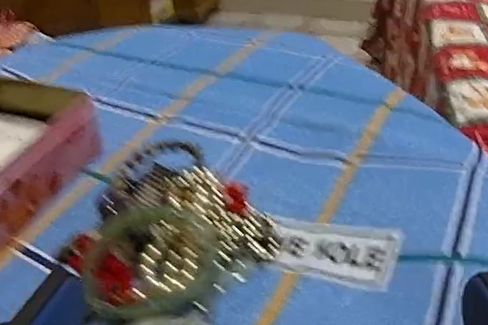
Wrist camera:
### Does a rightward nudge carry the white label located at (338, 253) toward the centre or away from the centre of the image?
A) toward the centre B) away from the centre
B) away from the centre

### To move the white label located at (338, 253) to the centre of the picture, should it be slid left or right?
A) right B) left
B) left

